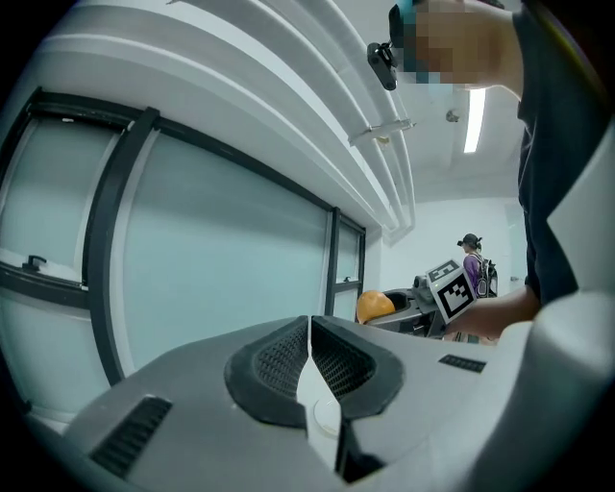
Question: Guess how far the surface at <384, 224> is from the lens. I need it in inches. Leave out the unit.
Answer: 100.0

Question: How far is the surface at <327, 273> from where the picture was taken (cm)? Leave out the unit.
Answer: 153.1

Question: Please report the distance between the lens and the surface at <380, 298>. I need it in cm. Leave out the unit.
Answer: 23.0

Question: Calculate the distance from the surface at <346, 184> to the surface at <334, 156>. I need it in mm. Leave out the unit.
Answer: 281

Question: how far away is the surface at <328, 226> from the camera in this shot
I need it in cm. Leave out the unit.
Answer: 159.0

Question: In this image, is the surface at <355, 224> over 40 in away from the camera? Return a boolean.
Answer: true

